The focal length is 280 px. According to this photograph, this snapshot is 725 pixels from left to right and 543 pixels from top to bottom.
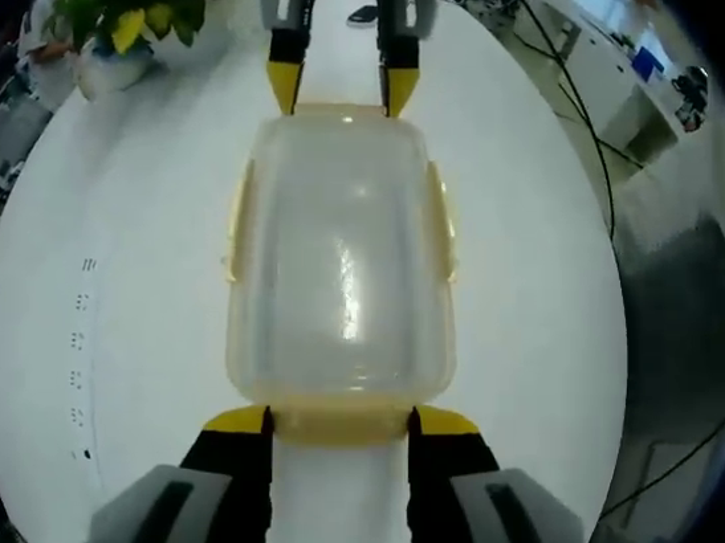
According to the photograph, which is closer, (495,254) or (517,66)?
(495,254)

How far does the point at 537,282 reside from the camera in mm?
216

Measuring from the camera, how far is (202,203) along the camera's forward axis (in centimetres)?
22.4

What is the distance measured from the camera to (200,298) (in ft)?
0.644

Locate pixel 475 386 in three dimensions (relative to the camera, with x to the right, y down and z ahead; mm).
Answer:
(86, 85, 187)

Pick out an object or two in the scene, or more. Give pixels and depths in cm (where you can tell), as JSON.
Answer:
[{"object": "white table", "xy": [121, 282], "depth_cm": 19.5}, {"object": "container", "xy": [339, 276]}]

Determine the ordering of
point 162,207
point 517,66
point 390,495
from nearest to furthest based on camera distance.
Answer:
point 390,495 < point 162,207 < point 517,66

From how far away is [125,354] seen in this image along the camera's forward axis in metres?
0.175

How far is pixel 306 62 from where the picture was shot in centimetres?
30.2

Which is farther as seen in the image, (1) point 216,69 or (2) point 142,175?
(1) point 216,69

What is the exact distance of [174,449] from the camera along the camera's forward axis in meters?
0.154

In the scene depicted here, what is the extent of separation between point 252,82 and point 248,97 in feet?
0.119

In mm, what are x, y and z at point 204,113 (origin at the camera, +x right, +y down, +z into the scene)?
(-191, -199, 266)

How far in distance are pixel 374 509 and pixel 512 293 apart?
8.03 inches

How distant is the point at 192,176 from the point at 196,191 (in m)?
0.022

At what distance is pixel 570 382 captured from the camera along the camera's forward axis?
0.619 ft

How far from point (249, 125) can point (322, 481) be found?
13.38 inches

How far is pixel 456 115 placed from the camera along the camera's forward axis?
0.276 meters
